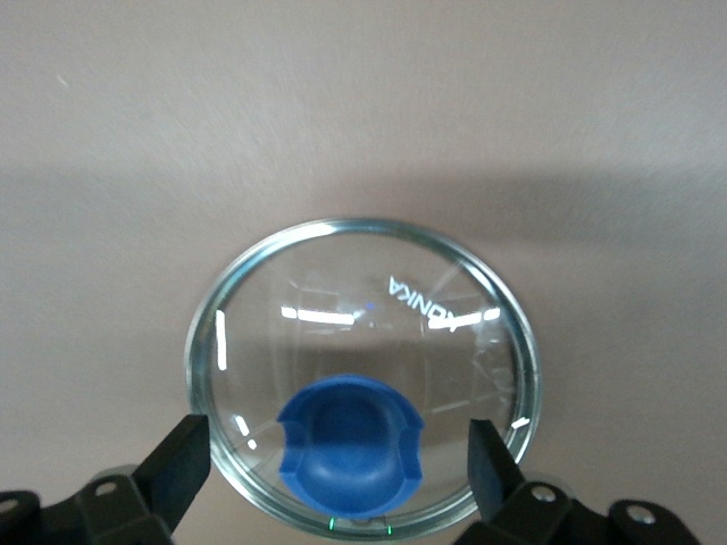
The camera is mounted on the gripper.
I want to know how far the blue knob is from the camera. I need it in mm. The camera is 172 mm from the blue knob.
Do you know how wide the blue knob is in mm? Around 53 mm, I'd say.
